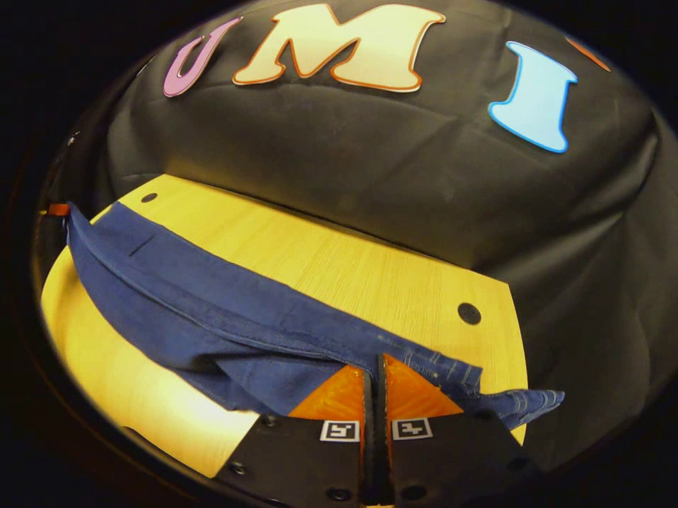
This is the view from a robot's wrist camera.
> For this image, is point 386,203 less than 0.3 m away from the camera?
Nope
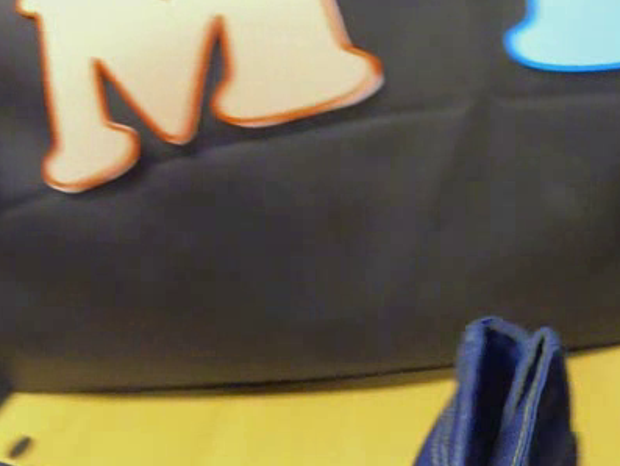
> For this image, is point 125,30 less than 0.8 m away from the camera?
Yep
